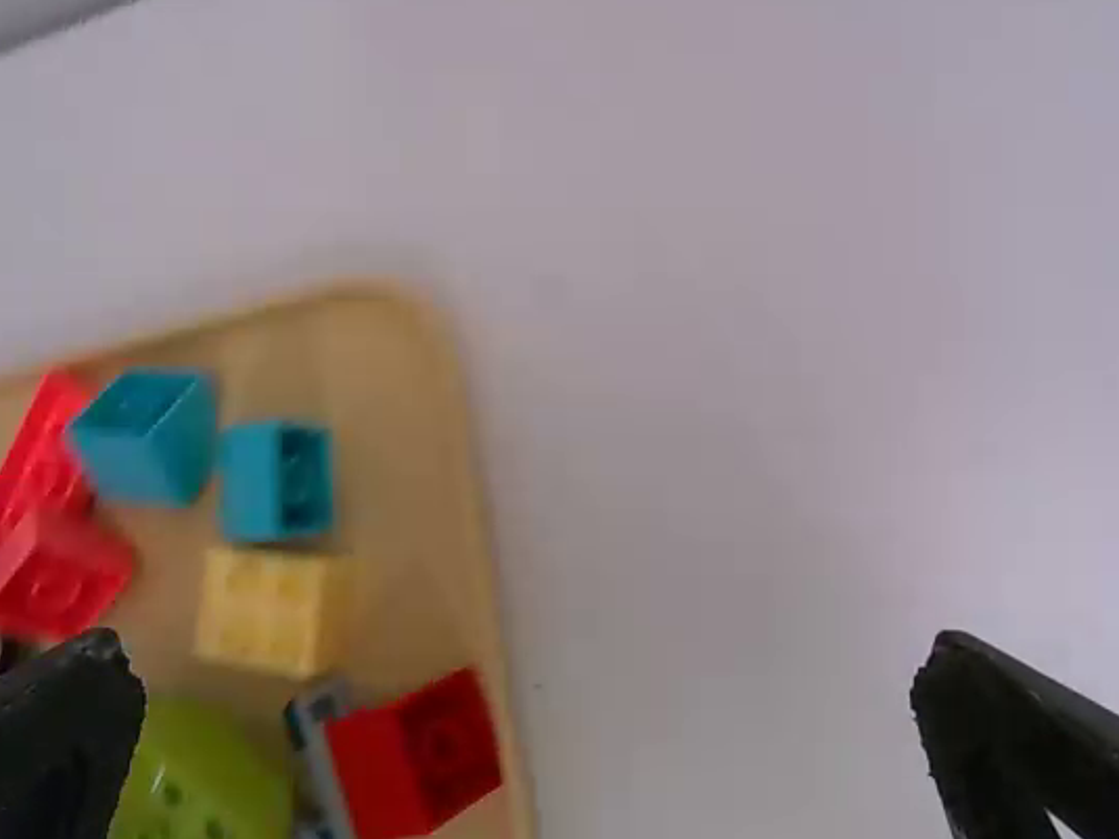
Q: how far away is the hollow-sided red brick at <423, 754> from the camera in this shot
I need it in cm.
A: 20.2
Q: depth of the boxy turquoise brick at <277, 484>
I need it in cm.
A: 22.1
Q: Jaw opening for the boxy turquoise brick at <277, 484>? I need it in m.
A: 0.030
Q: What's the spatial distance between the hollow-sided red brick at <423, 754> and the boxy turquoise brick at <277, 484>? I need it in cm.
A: 7.9
